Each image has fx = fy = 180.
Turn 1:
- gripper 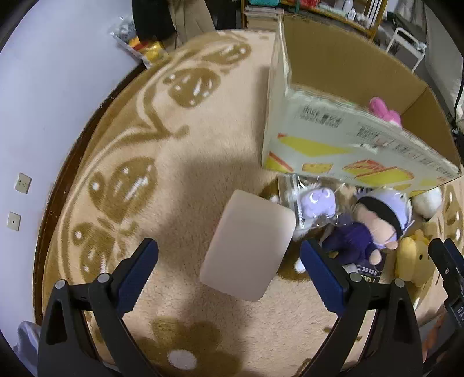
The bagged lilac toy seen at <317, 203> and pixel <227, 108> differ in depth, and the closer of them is the bagged lilac toy seen at <317, 203>.
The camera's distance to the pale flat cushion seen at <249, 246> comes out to 116 mm.
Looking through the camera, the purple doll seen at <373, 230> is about 123 mm away.
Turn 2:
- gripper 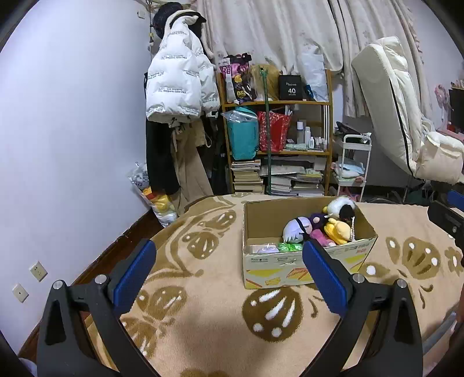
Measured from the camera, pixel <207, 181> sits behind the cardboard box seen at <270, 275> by 916 mm.
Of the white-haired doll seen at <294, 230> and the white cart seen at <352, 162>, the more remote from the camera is the white cart.
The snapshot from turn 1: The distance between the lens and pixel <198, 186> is 183 mm.
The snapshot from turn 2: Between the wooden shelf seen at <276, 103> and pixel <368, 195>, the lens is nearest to the wooden shelf seen at <276, 103>.
